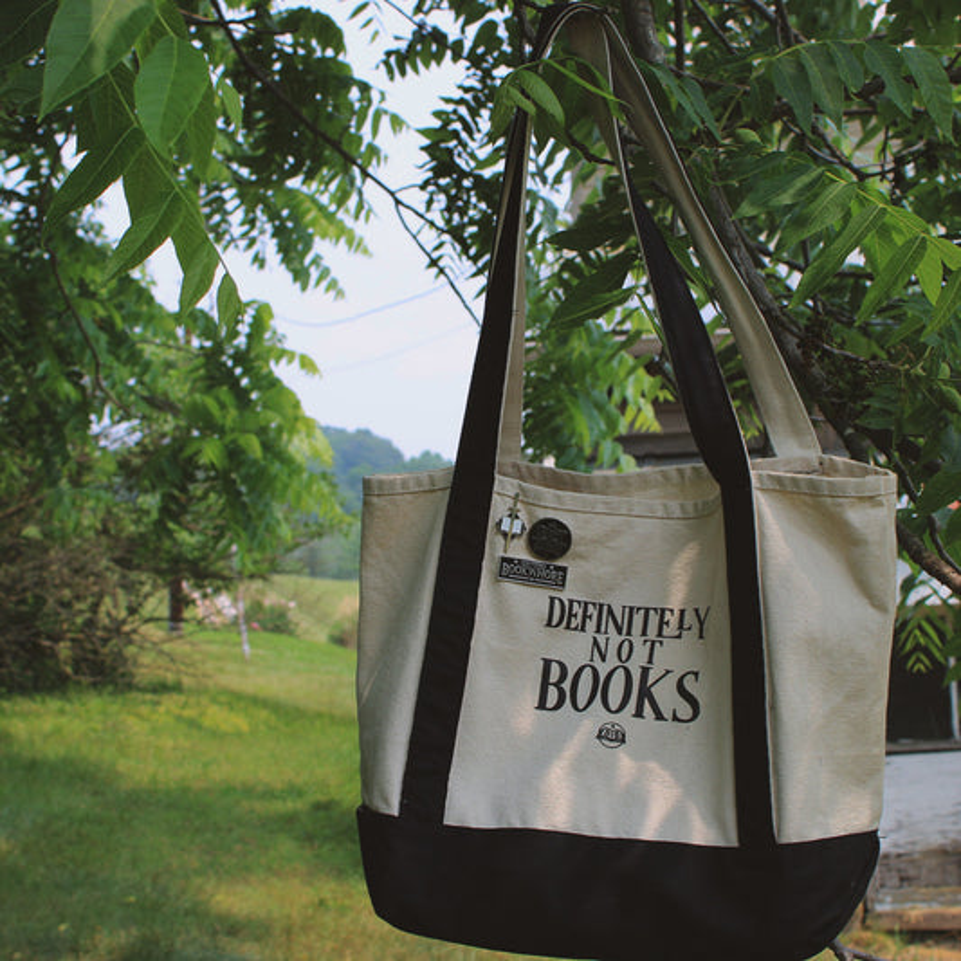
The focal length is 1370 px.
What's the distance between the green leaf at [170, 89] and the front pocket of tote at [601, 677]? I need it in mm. 497
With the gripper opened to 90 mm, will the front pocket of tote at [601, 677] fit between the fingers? No.
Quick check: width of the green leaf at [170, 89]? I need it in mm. 41
